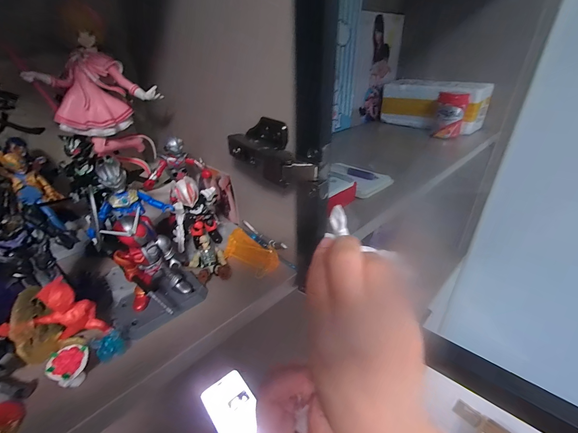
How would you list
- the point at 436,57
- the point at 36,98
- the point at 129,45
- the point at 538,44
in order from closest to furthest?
the point at 36,98, the point at 129,45, the point at 538,44, the point at 436,57

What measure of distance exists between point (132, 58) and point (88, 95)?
11.2cm

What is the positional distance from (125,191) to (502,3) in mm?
812

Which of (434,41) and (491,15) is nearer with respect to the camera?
(491,15)

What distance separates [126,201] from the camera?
0.215 m

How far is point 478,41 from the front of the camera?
2.117ft

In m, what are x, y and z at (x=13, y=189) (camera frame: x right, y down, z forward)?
(-0.249, -0.025, 0.250)

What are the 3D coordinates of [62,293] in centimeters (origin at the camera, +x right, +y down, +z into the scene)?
(-14.5, 4.9, 17.7)

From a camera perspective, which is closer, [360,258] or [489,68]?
[360,258]

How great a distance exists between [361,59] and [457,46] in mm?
249

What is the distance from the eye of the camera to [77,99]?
0.944 ft

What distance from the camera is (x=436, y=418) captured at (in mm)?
1144

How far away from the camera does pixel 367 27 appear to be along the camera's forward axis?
621 mm

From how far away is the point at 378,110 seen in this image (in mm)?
777

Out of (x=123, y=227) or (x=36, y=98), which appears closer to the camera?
(x=123, y=227)

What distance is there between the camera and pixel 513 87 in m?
0.629

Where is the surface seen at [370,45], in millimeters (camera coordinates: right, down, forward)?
(192, -403, 651)

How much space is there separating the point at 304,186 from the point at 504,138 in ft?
2.398

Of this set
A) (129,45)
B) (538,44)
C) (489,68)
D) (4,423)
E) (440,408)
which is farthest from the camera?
(440,408)

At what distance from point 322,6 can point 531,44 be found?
71.4cm

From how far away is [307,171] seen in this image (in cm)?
19.0

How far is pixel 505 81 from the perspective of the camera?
2.080 feet

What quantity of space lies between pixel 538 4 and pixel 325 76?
27.58 inches
